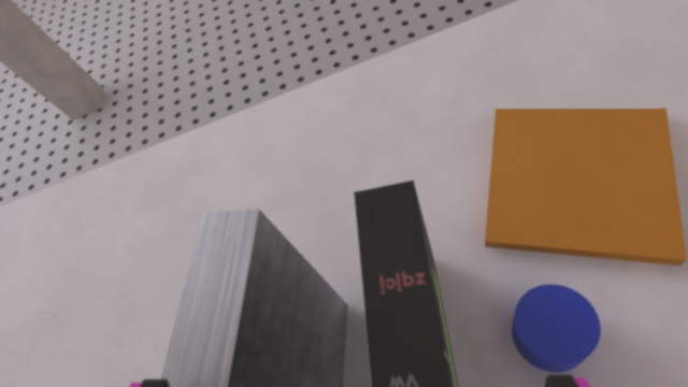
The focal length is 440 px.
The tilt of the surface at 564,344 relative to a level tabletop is 0 deg.
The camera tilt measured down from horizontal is 56 deg.
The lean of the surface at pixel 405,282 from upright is 90 deg.
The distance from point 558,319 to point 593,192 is 8.4 centimetres.
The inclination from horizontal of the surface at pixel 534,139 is 0 deg.
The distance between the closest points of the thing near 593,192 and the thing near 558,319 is 2.6 centimetres.
